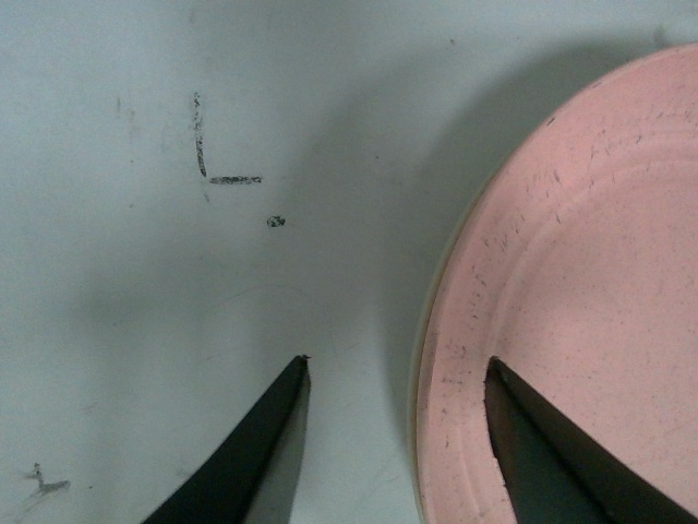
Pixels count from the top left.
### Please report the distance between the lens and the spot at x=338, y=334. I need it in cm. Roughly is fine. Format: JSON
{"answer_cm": 16}

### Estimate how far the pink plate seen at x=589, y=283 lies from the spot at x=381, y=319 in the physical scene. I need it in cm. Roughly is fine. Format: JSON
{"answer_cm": 8}

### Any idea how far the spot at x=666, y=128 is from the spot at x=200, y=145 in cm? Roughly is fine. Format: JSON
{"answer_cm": 17}

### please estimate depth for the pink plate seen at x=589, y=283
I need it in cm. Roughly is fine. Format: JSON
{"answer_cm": 16}

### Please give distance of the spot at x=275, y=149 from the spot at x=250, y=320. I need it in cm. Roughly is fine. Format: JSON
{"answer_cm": 6}

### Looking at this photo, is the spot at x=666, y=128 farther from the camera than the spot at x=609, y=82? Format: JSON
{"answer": true}

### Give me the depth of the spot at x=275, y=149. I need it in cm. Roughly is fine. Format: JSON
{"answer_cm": 15}

